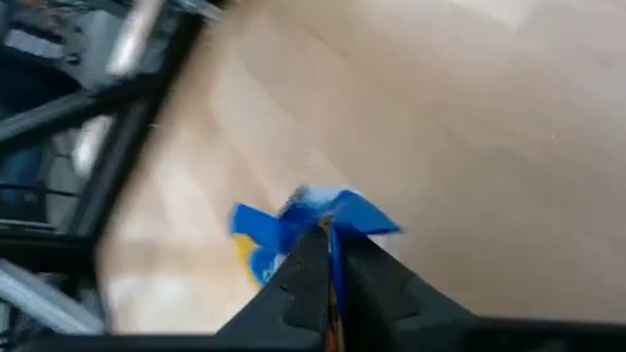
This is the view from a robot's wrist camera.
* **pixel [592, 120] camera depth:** 15 centimetres.
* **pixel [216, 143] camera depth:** 31 centimetres.
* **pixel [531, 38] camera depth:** 16 centimetres.
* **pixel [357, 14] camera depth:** 23 centimetres.
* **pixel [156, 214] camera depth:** 36 centimetres.
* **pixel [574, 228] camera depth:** 14 centimetres.
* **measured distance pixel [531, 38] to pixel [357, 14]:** 10 centimetres.
